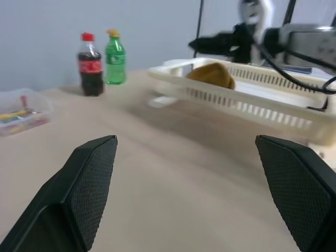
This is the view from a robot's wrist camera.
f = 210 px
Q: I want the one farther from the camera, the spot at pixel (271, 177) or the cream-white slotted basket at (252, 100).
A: The cream-white slotted basket at (252, 100).
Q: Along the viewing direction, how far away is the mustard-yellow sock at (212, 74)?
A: Approx. 385 mm.
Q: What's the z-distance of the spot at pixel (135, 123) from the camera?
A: Approx. 417 mm.
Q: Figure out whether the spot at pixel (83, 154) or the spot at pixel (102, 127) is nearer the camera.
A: The spot at pixel (83, 154).
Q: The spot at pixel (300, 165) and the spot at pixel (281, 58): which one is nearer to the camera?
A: The spot at pixel (300, 165).
